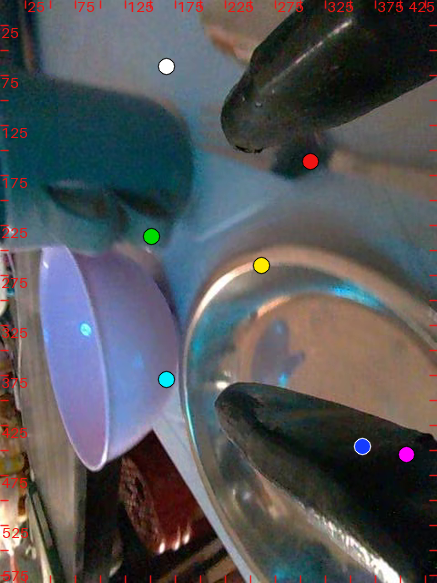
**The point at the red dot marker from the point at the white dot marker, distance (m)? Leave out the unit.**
0.119

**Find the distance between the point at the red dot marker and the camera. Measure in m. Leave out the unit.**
0.133

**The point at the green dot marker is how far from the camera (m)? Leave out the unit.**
0.165

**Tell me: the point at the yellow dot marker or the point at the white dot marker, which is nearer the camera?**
point at the yellow dot marker

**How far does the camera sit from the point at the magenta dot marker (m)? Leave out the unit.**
0.063

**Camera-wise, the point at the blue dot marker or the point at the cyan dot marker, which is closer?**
point at the blue dot marker

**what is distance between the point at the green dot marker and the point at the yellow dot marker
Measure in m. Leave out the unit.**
0.055

